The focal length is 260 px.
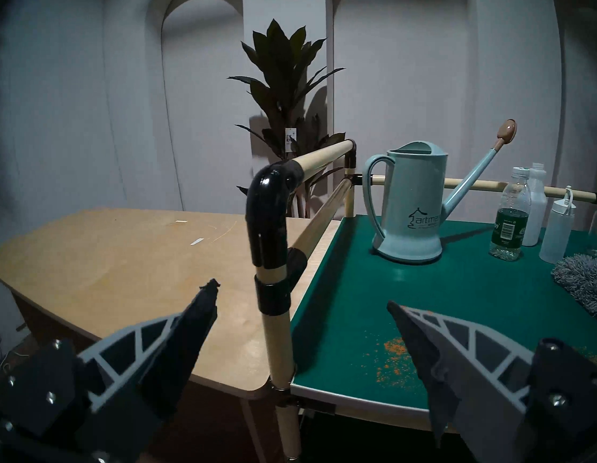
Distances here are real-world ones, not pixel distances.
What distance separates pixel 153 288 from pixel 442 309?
0.515 m

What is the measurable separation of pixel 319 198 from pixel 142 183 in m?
1.460

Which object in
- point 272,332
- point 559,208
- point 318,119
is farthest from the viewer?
point 318,119

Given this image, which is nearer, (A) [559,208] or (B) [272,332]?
(B) [272,332]

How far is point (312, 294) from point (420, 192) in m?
0.262

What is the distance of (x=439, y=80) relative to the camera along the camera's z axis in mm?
1378

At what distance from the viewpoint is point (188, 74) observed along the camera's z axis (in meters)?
1.800

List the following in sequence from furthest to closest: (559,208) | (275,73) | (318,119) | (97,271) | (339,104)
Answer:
1. (339,104)
2. (318,119)
3. (275,73)
4. (97,271)
5. (559,208)

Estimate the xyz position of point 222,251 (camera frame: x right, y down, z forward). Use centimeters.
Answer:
(-19.0, 4.9, 64.8)

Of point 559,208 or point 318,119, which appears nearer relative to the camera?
point 559,208

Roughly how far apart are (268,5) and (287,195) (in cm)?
169.2

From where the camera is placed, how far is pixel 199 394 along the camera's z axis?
106.7 centimetres

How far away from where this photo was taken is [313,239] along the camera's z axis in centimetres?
33.9

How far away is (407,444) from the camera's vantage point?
423 millimetres

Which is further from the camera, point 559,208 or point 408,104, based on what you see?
point 408,104

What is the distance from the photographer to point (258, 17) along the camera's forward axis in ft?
4.491

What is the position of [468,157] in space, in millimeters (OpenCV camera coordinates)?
(994, -441, 1414)

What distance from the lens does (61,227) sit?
925 millimetres

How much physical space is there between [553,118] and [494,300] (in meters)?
1.480

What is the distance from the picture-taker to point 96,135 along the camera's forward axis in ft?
5.905

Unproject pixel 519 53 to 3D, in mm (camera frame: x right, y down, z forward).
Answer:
(1140, -942, 1047)

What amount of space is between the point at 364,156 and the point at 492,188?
44.09 inches

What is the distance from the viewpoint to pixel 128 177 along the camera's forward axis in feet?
6.761
